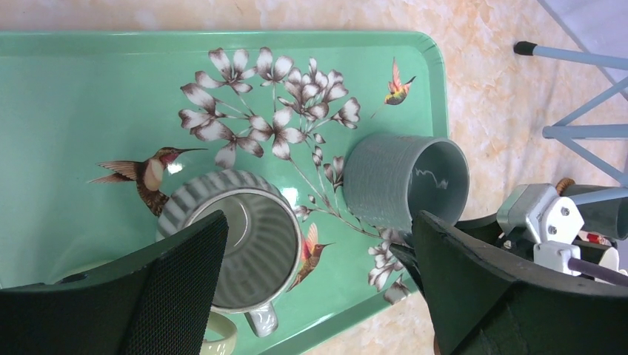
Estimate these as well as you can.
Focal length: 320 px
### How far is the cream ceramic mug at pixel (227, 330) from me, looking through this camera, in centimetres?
That's 21.7 cm.

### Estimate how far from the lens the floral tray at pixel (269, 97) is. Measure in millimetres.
Depth: 289 mm.

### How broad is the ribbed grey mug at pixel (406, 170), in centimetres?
Around 12.4 cm across.

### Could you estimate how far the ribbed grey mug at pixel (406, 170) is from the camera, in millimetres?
I'd estimate 271 mm.

